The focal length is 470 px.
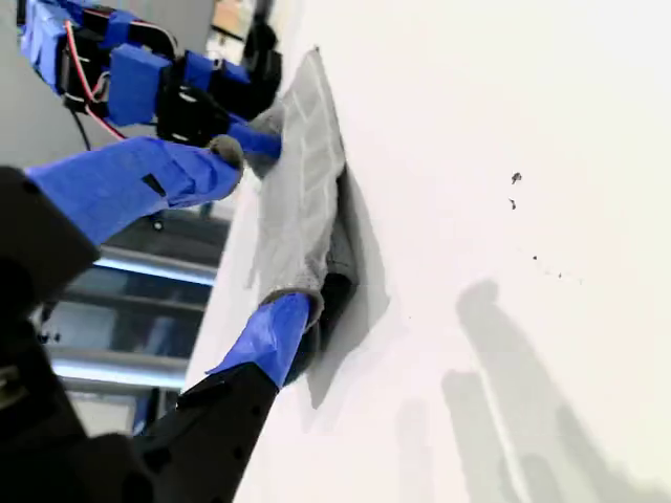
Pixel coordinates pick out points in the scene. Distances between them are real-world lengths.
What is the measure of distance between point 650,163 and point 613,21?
0.044 metres

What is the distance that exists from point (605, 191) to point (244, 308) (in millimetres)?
368

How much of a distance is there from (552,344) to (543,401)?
1.5 centimetres

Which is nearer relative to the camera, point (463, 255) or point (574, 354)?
point (574, 354)

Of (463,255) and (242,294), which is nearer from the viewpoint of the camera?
(463,255)

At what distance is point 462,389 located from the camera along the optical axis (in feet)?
0.496

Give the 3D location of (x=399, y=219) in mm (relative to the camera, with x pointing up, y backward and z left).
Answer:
(14, -211, -27)

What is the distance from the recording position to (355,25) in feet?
1.048

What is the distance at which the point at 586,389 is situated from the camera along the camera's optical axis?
113 millimetres

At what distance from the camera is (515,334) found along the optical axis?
13.6 centimetres

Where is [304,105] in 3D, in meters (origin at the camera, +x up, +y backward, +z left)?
(0.109, -0.356, 0.026)

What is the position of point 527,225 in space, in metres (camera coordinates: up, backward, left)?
(0.007, -0.141, -0.056)

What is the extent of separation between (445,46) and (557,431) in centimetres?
15.7

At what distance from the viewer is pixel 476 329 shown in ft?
0.497

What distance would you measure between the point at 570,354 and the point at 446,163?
91 mm

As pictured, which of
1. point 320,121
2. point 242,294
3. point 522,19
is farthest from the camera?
point 242,294

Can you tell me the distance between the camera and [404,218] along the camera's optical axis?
0.208m

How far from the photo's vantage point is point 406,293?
0.194 meters

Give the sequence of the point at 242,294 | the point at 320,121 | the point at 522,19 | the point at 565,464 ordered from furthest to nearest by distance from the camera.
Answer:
the point at 242,294
the point at 320,121
the point at 522,19
the point at 565,464

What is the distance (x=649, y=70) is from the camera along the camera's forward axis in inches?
4.51

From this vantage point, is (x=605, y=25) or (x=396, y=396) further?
(x=396, y=396)

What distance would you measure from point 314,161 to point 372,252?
9.7 cm

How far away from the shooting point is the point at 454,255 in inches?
6.68
